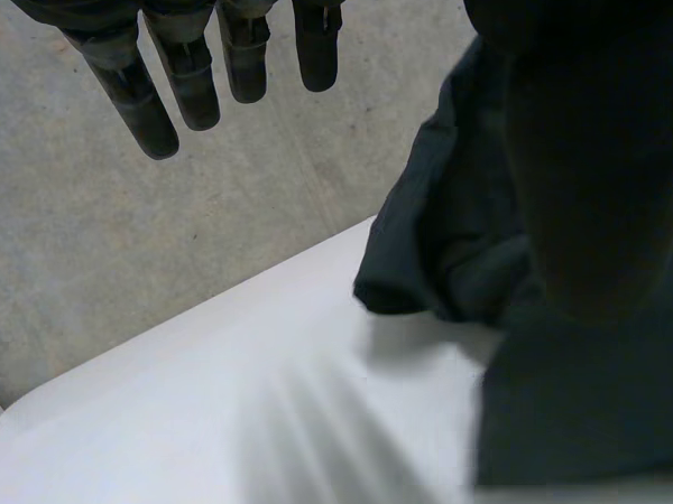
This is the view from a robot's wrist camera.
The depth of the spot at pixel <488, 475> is 217 mm.
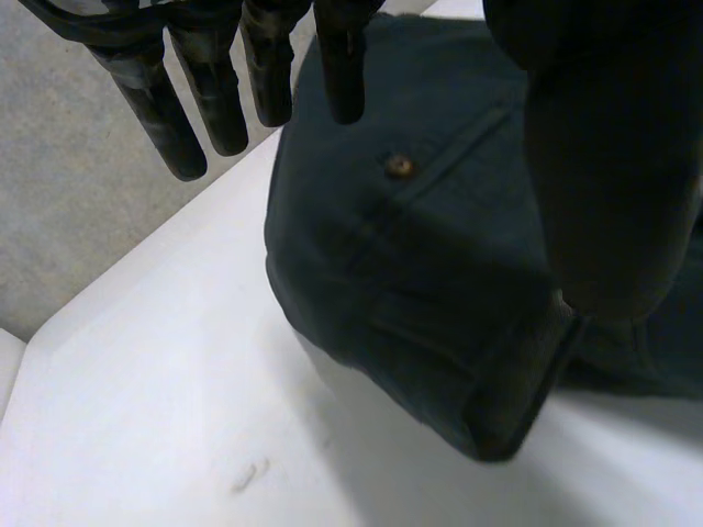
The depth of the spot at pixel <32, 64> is 575 mm.
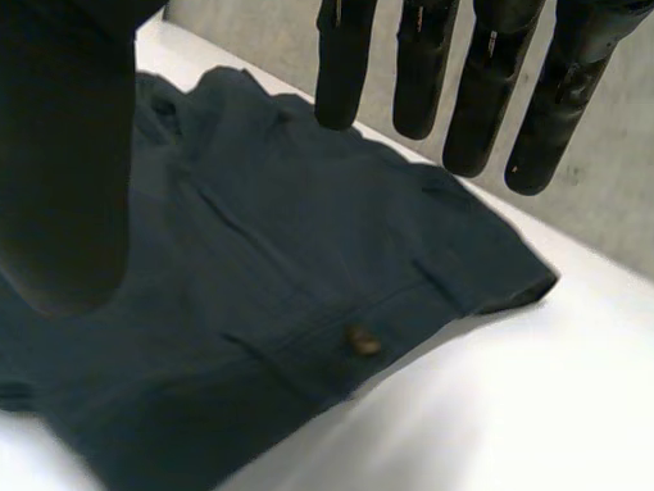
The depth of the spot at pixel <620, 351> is 398 mm.
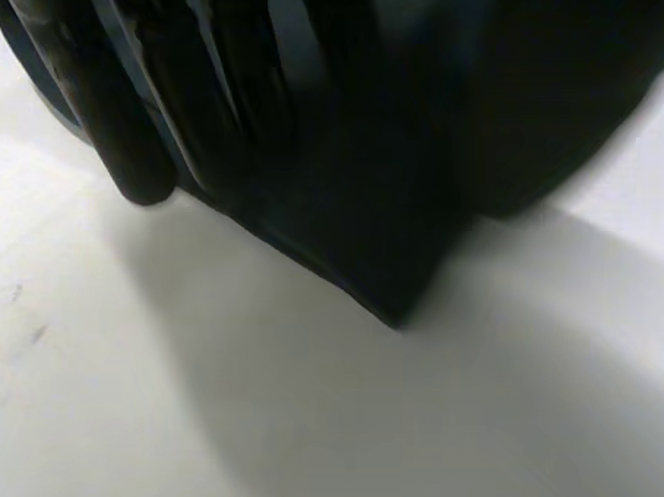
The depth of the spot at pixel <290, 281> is 142 mm.
